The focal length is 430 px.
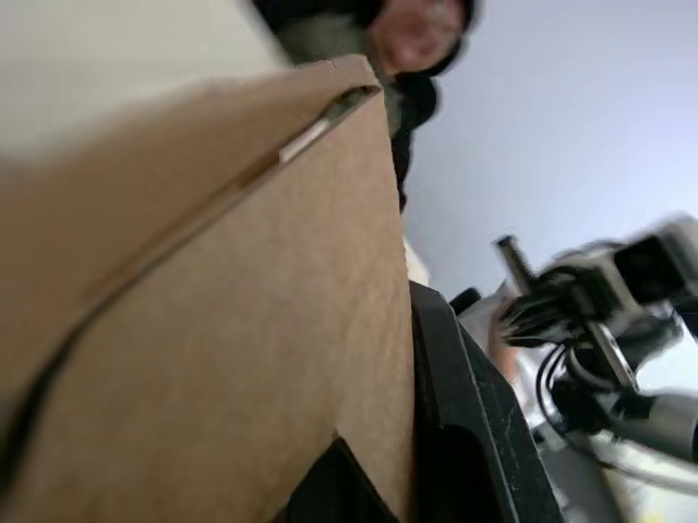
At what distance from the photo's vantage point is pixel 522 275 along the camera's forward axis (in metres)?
0.302

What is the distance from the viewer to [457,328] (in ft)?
0.232

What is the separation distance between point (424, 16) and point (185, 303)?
0.984m

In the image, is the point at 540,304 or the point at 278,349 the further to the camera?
the point at 540,304

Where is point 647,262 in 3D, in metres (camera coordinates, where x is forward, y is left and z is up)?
(0.255, -0.179, -0.001)

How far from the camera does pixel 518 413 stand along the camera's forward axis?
0.201ft

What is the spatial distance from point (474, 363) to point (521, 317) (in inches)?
8.11

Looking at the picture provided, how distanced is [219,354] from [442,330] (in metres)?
0.037

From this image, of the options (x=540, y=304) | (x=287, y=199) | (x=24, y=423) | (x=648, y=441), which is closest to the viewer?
(x=24, y=423)

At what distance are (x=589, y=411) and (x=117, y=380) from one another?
49.5 centimetres

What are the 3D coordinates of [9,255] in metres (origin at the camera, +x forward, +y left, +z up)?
(0.090, 0.073, 0.001)

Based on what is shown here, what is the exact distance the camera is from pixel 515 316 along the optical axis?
25.2 cm

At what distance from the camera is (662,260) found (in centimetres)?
24.7

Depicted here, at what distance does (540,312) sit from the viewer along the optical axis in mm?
263

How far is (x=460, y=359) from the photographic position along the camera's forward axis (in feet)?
0.215

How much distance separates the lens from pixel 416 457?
0.060 m

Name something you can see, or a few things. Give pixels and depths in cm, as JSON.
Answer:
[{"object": "cardboard", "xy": [218, 326], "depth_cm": 4.8}]

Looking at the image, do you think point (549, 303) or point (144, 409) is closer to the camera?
point (144, 409)
